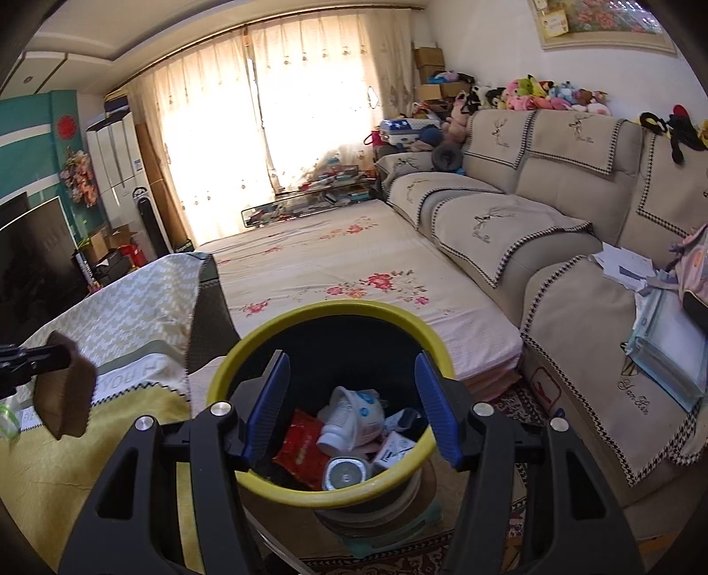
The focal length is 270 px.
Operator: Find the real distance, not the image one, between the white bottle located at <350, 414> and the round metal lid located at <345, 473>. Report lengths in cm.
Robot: around 9.2cm
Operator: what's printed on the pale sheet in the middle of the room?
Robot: it has red flowers printed on it.
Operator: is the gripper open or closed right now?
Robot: it's open, with a wide gap between the two blue-padded fingers.
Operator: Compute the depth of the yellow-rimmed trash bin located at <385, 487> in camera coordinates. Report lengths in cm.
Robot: around 14.3cm
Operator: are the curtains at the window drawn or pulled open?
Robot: they're drawn across the window, with light shining through.
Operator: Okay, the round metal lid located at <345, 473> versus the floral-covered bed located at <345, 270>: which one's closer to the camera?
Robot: the round metal lid
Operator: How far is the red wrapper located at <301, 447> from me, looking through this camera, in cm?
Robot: around 29.8cm
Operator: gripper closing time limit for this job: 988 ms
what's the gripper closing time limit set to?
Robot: 988 ms
